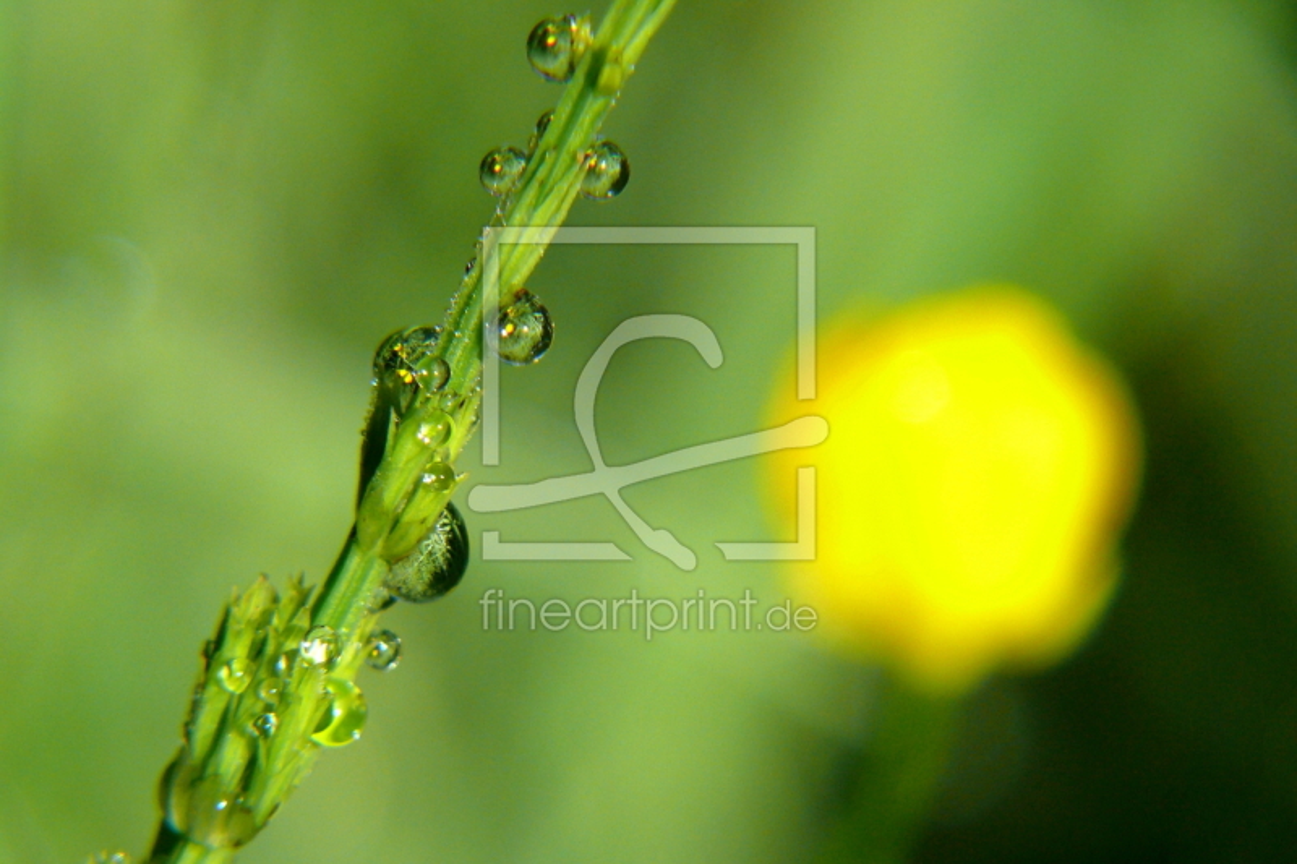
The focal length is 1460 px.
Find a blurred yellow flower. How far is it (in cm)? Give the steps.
Position in the image: (963, 485)
Edges: (941, 689), (986, 287)
Size in the image = sqrt((986 - 941)^2 + (689 - 287)^2) = 405 px
True size: about 2.2 cm
Distance = focal length * true size / size in the image = 1460 * 2.2 / 405 = 7.9 cm
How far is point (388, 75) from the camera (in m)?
0.072
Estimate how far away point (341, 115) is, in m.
0.072
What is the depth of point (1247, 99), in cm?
8.0
